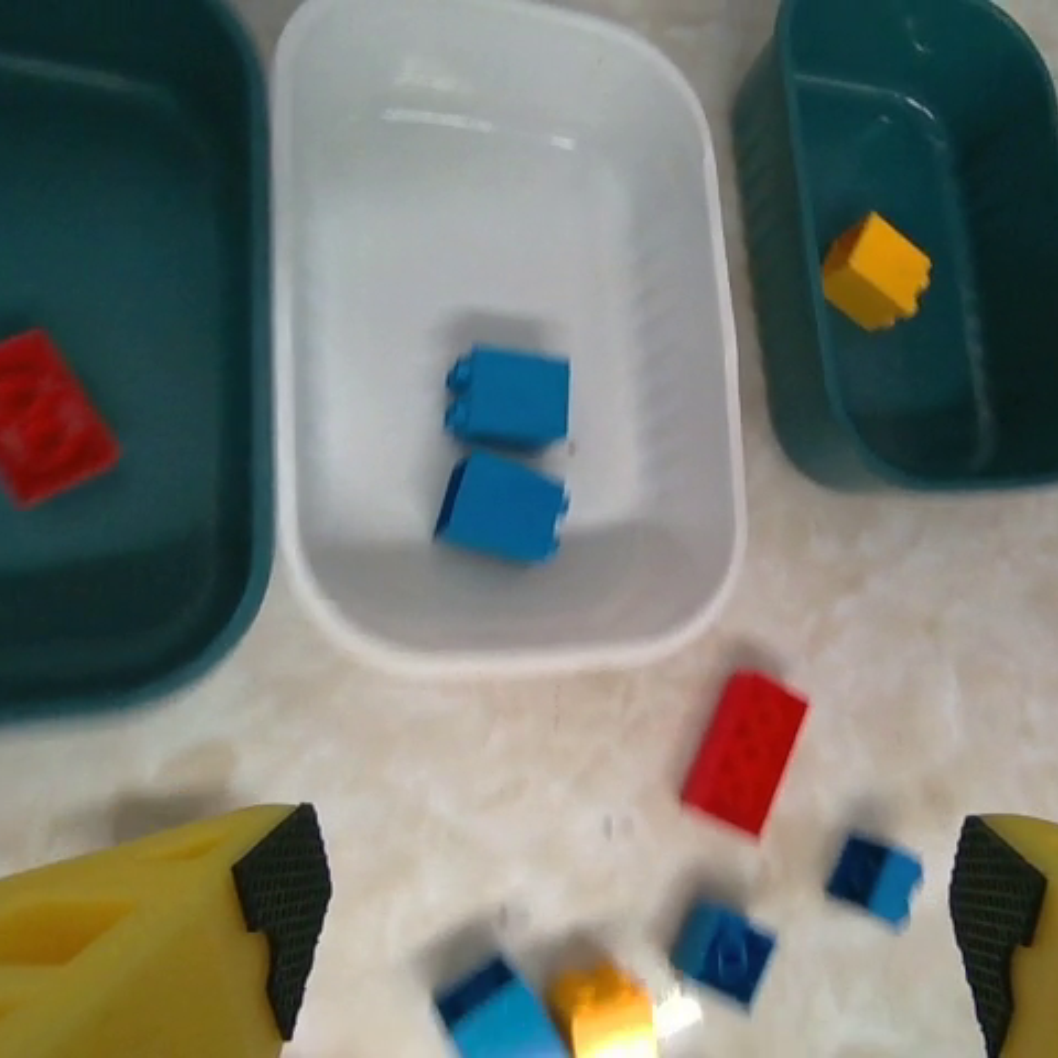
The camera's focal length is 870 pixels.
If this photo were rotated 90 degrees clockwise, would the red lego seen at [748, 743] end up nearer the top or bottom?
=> Bottom.
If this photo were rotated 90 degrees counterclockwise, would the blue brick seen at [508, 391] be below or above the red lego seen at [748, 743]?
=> Below.
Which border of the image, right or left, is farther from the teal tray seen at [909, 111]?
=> Left.
